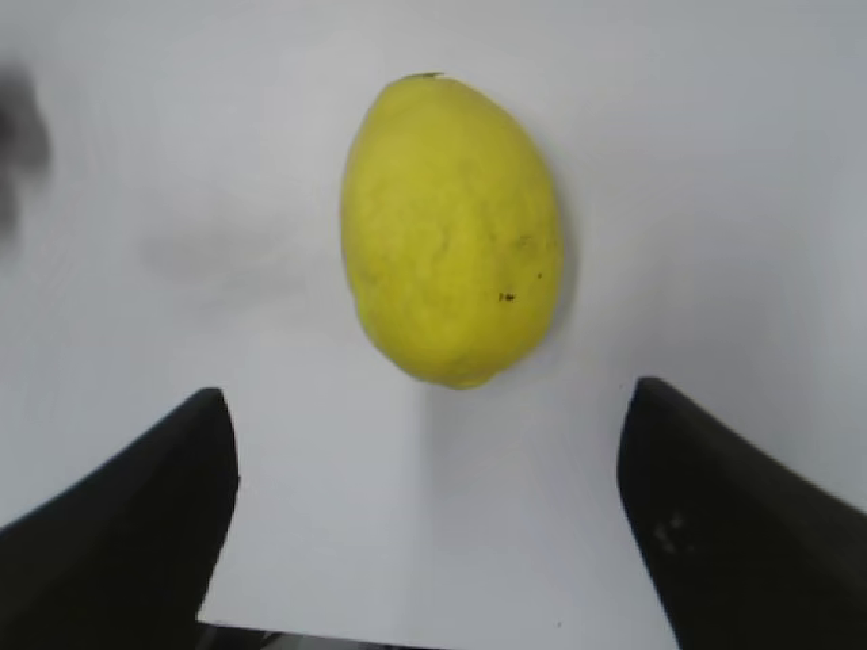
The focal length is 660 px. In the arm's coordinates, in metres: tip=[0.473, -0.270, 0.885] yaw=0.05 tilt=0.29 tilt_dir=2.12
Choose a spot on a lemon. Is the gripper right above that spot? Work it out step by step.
Lemon: at (451, 232)
Spot straight below the gripper: (452, 370)
Error right in the image ≈ 0.000 m
Error up in the image ≈ 0.034 m
Image right, in the arm's axes = (cos(yaw), sin(yaw)) = (cos(0.05), sin(0.05)) = (0.999, 0.050)
Image up, in the arm's axes = (-sin(yaw), cos(yaw)) = (-0.050, 0.999)
Move = error right × image right + error up × image up = 0.000 × (0.999, 0.050) + 0.034 × (-0.050, 0.999) = (-0.002, 0.034) m
Target = tip + move = (0.473, -0.270) + (-0.002, 0.034) = (0.471, -0.236) m
Length of the move = √((-0.002)² + 0.034²) = 0.034 m
Lined up (within 0.02 m)? 0.034 ≥ 0.02, so no
